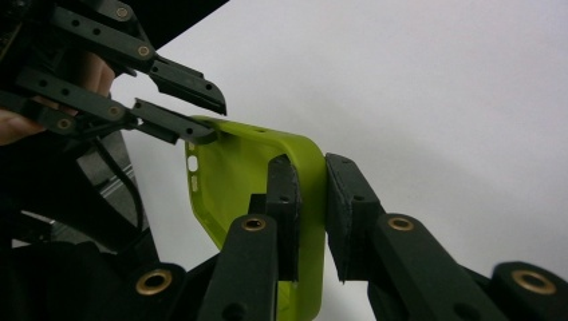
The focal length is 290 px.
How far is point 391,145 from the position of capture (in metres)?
0.24

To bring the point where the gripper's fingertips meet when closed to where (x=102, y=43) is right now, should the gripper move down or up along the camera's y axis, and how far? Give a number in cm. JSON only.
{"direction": "up", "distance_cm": 6.4}

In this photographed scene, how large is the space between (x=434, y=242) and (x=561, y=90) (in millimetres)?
244

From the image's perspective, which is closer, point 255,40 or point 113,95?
point 255,40

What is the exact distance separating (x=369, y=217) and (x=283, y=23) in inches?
15.62

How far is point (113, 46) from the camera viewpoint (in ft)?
0.47

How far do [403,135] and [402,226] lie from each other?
0.19 m

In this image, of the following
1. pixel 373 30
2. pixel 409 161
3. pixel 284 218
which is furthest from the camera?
pixel 373 30

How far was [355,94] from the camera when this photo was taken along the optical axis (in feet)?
0.95

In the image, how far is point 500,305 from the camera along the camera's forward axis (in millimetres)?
55

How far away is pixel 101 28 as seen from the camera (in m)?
0.14

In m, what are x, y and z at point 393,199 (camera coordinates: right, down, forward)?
(0.082, 0.030, 0.217)

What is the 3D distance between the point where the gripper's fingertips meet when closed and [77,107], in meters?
0.12

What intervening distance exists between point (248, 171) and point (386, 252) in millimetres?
115

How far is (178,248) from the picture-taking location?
0.855ft

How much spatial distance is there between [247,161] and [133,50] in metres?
0.08

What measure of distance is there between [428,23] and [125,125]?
0.31 metres

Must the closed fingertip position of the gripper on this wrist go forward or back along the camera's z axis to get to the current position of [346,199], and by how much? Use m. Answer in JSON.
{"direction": "back", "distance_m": 0.035}

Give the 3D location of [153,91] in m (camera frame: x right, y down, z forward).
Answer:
(-0.194, -0.102, 0.432)

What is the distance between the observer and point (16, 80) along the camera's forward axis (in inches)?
5.54

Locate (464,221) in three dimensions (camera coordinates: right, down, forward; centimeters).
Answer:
(12.0, 4.1, 19.2)

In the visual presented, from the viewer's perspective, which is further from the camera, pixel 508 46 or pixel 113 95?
pixel 113 95

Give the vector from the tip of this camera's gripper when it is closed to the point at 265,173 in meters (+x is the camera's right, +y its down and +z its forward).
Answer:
(-0.018, 0.000, 0.032)

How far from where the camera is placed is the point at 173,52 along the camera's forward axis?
18.82 inches

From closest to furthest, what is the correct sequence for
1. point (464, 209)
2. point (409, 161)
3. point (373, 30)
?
point (464, 209), point (409, 161), point (373, 30)

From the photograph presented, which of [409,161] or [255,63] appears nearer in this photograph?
[409,161]

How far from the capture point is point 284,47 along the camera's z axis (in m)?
0.38
